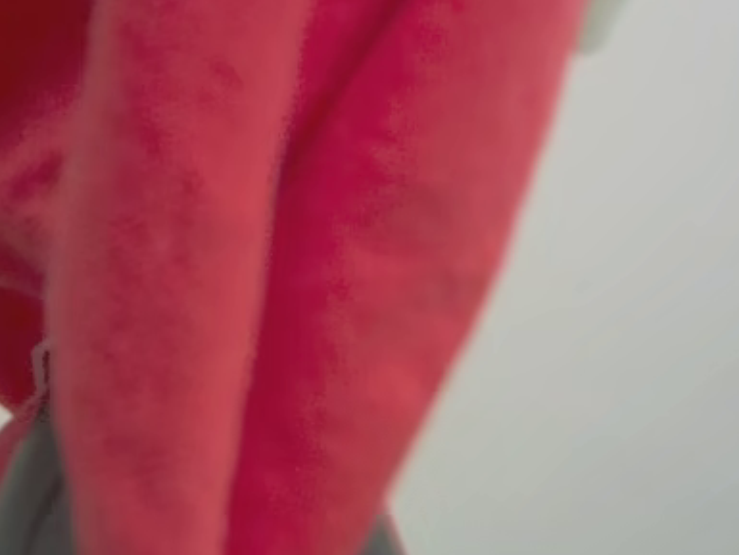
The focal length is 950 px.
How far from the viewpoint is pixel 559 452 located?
62.3 centimetres

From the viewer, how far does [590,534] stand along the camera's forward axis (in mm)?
638

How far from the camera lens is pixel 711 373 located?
0.57 metres

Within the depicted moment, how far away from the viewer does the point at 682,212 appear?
1.777ft

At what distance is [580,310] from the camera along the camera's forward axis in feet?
1.91
